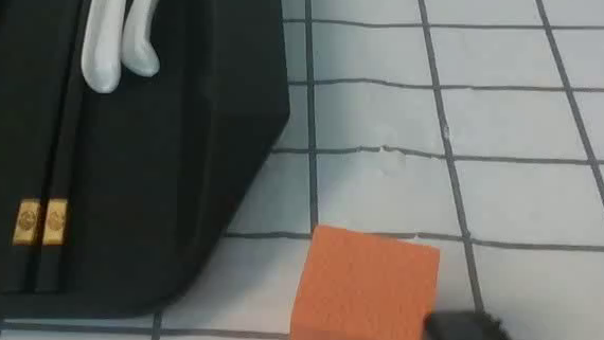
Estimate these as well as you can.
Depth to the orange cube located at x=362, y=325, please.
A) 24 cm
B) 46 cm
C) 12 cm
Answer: A) 24 cm
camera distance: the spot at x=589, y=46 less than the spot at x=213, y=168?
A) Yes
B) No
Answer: B) No
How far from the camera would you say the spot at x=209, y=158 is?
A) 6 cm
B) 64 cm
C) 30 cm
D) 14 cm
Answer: C) 30 cm
